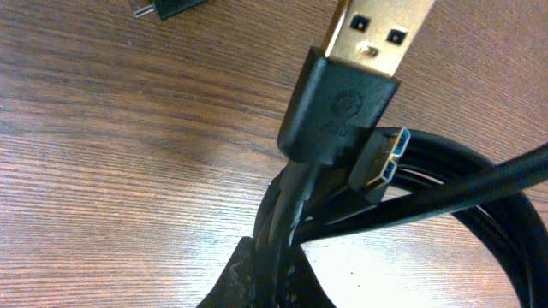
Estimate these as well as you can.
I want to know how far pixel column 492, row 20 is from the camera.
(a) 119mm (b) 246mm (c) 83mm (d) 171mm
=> (d) 171mm
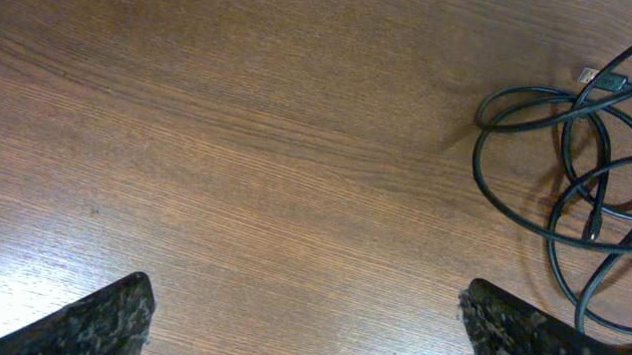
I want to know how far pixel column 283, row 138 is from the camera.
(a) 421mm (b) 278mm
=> (b) 278mm
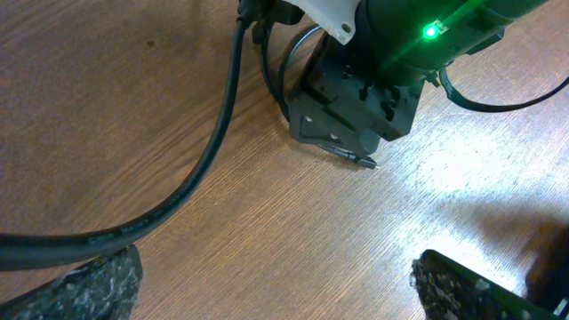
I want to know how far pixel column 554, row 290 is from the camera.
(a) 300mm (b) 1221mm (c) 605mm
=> (a) 300mm
